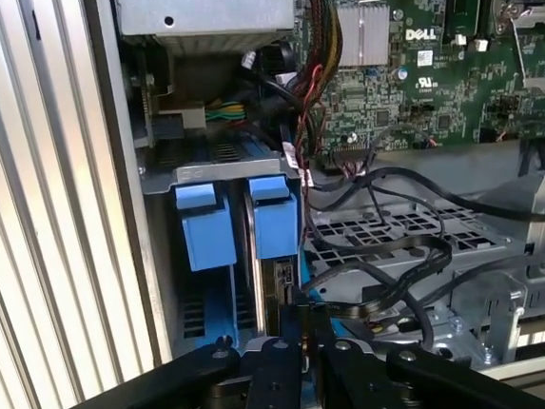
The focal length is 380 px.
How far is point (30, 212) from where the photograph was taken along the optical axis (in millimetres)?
292

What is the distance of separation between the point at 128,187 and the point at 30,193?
198mm

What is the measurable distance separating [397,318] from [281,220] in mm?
142

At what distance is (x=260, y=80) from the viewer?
213 mm

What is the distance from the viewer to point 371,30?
279 millimetres

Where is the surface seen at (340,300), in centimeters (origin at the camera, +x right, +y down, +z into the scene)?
(4.8, 6.7, 26.2)

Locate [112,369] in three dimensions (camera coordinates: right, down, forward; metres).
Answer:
(-0.148, 0.153, 0.344)

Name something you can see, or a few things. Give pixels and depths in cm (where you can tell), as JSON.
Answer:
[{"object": "disk", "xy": [273, 226], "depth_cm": 17.2}, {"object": "black wire", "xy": [367, 307]}]

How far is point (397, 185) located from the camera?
1.150 ft

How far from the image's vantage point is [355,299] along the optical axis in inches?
10.45

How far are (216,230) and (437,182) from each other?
266 mm

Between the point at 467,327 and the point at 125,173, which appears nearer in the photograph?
the point at 125,173

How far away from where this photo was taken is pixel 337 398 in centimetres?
9.6

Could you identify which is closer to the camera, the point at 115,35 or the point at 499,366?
the point at 115,35

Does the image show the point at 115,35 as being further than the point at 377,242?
No

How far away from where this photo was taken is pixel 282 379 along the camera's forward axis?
0.090 metres

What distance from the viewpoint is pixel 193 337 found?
23.1 centimetres

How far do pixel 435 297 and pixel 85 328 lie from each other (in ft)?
0.951
